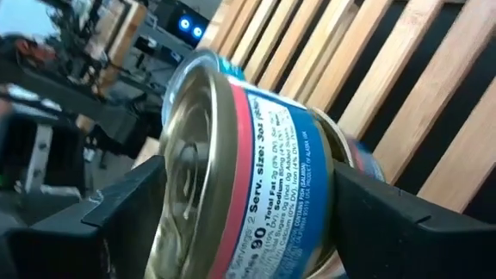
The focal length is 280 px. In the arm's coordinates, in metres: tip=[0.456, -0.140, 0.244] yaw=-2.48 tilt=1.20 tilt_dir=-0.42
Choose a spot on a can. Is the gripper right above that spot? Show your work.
Can: pixel (244, 228)
Spot straight below the gripper: (246, 170)
Error right in the picture ≈ 0.010 m
Error up in the picture ≈ -0.026 m
Picture right, in the arm's axes = (cos(yaw), sin(yaw)) = (cos(-2.48), sin(-2.48)) = (-0.789, -0.614)
Picture up, in the arm's axes = (-sin(yaw), cos(yaw)) = (0.614, -0.789)
Move = error right * picture right + error up * picture up = 0.010 * (-0.789, -0.614) + (-0.026) * (0.614, -0.789) = (-0.024, 0.014) m
Goal = tip + move = (0.456, -0.140) + (-0.024, 0.014) = (0.432, -0.126) m
Distance to move = sqrt((-0.024)^2 + 0.014^2) = 0.028 m
Lined up (within 0.02 m)? 0.028 >= 0.02, so no
